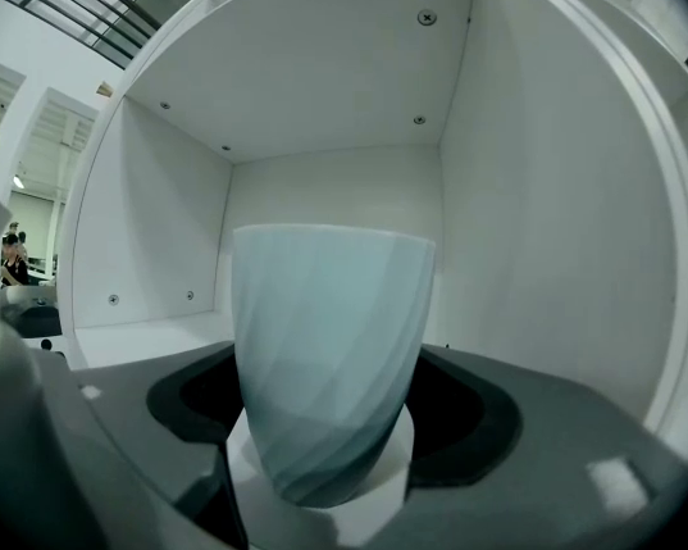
1. Next: depth of the spot at pixel (x=229, y=323) minus depth of the spot at pixel (x=218, y=114). Reply in plain English.
The spot at pixel (x=229, y=323) is farther by 116 mm.
2. Estimate the real-world distance between the spot at pixel (x=368, y=303) and the spot at pixel (x=176, y=332). Reply in plain English.
approx 280 mm
3. So how far away from us is the spot at pixel (x=305, y=301) in this picture? Reply in plain English.
Approximately 58 mm.
4. Report the depth value at the spot at pixel (x=176, y=332). Reply in plain English.
The spot at pixel (x=176, y=332) sits about 204 mm away.
5. Check: the spot at pixel (x=372, y=404) nearer than 50 mm to camera?
No
6. the spot at pixel (x=368, y=303) further than 100 mm from cam
No
